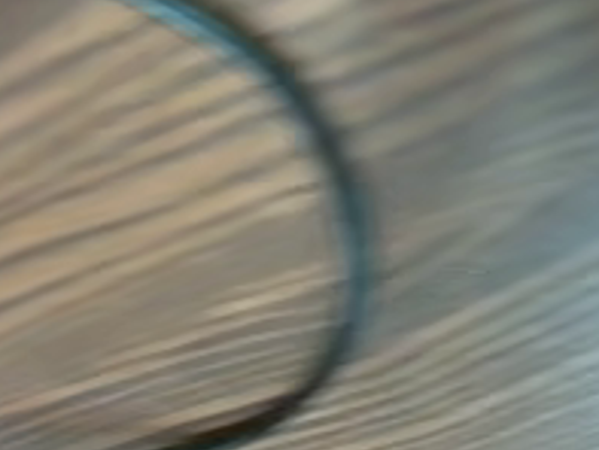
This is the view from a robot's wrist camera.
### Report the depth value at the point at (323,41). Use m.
0.184

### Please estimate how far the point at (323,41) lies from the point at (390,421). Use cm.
9.0

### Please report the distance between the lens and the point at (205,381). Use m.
0.239

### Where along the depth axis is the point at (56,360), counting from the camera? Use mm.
252

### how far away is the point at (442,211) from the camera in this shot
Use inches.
7.6

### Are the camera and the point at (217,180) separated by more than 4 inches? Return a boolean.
True

